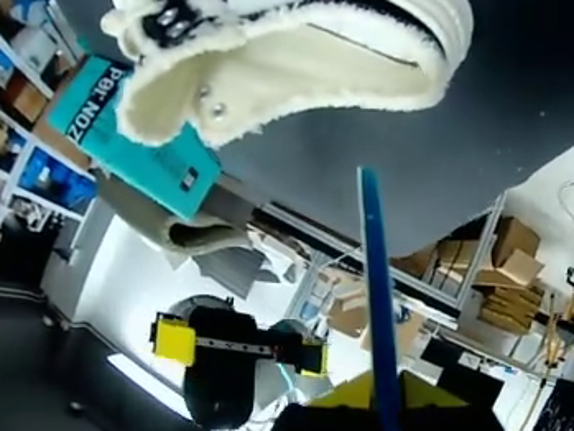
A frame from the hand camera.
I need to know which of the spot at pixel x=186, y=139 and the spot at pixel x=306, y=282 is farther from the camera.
the spot at pixel x=306, y=282

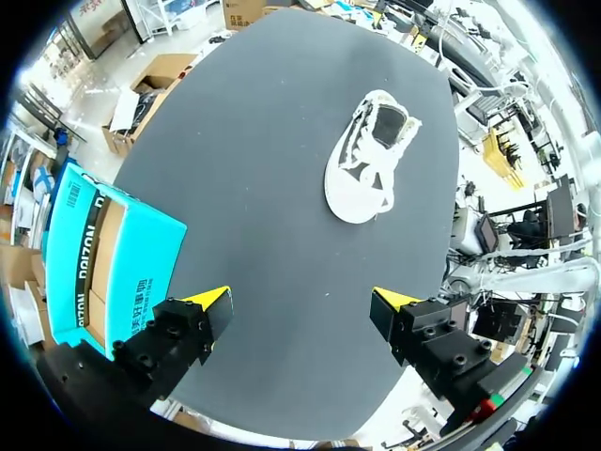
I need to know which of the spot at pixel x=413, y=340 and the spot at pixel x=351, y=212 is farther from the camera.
the spot at pixel x=351, y=212

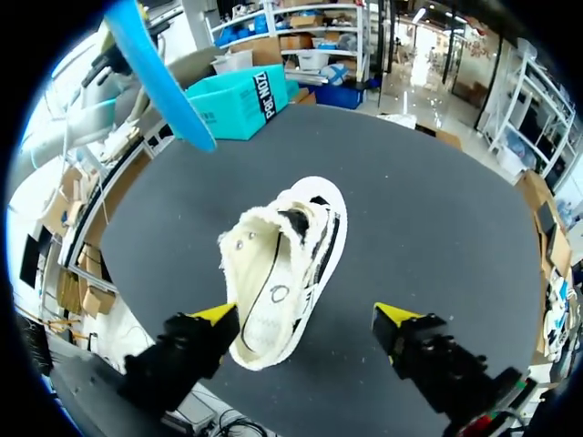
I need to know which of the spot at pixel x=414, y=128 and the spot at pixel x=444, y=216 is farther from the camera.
the spot at pixel x=414, y=128

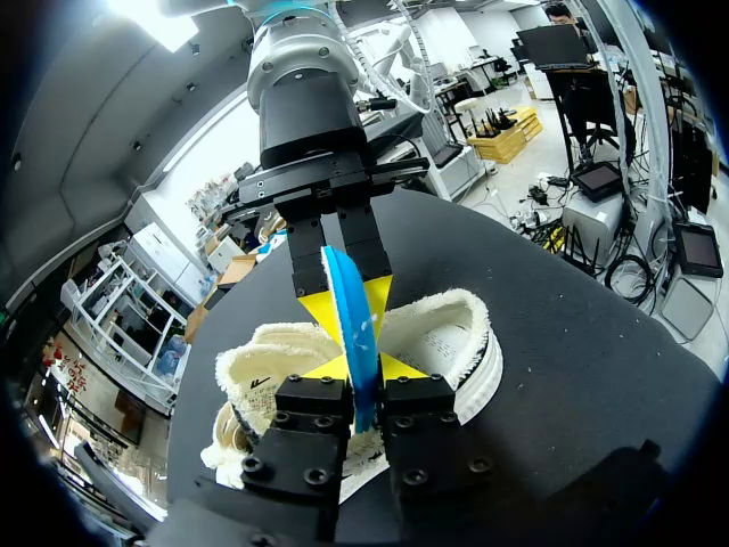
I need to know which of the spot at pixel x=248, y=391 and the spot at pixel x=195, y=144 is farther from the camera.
the spot at pixel x=195, y=144

